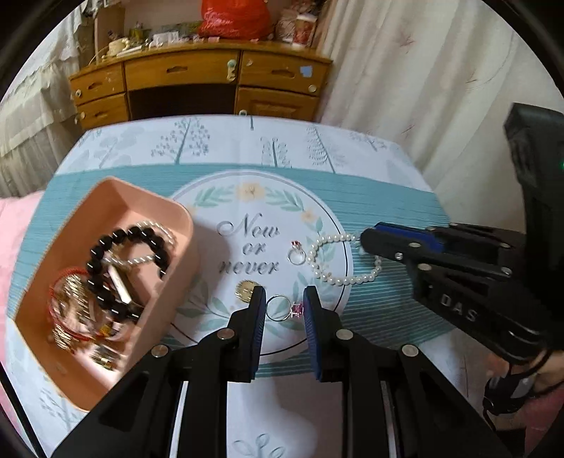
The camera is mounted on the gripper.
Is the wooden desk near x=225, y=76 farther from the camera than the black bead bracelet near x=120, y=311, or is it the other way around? The wooden desk is the more distant one.
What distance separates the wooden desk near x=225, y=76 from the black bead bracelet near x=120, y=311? Roughly 85.3 cm.
